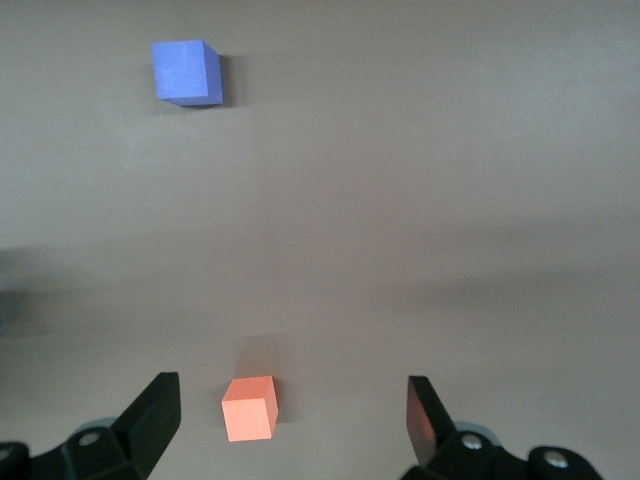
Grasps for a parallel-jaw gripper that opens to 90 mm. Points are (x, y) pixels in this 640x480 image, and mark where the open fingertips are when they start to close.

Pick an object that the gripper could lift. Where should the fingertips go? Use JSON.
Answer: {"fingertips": [[220, 398], [281, 407]]}

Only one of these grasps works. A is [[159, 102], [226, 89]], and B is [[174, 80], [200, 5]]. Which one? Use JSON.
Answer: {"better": "A", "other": "finger_hits_object"}

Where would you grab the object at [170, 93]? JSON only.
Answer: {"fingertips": [[172, 38], [202, 112]]}

